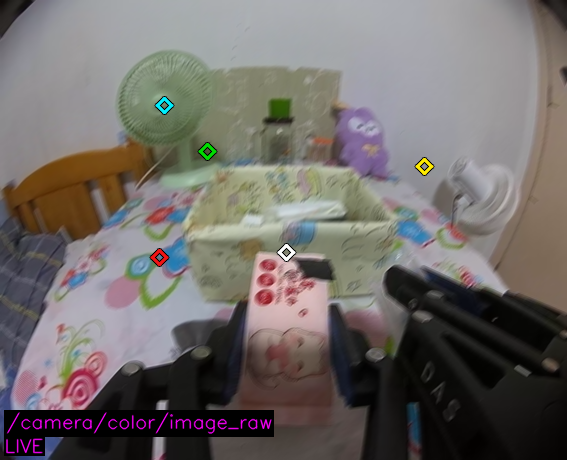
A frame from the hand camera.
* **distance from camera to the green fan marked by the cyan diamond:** 37.5 cm
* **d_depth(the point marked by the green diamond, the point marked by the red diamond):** 35.5 cm
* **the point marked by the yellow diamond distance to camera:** 73.7 cm
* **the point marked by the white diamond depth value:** 20.2 cm
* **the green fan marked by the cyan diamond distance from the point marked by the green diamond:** 28.6 cm
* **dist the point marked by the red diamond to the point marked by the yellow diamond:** 86.0 cm
